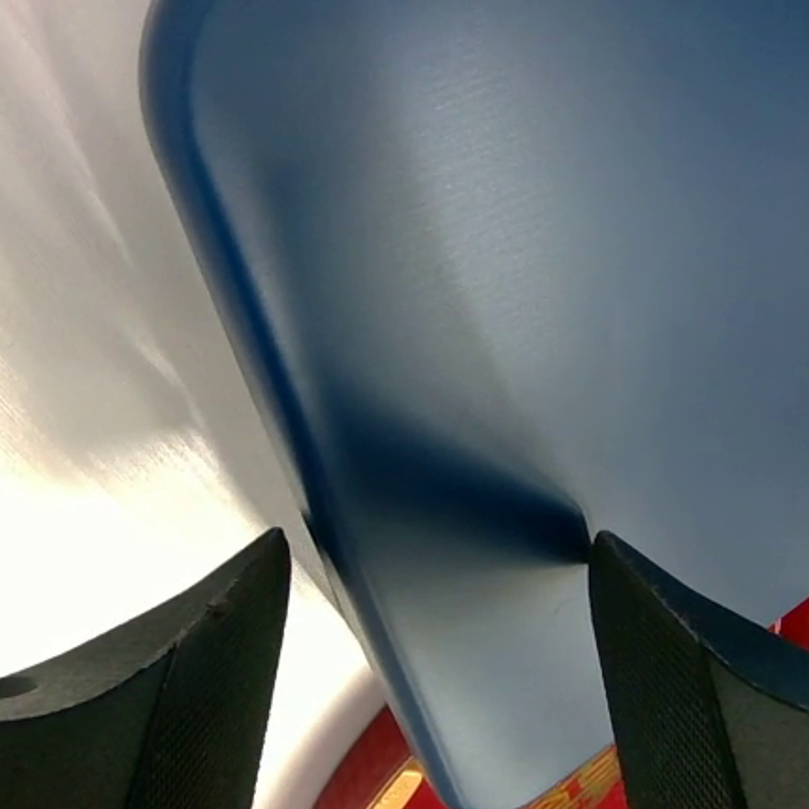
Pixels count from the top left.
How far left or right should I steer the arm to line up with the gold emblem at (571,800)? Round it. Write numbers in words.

Six centimetres right

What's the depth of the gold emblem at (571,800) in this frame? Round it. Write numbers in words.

Thirty-four centimetres

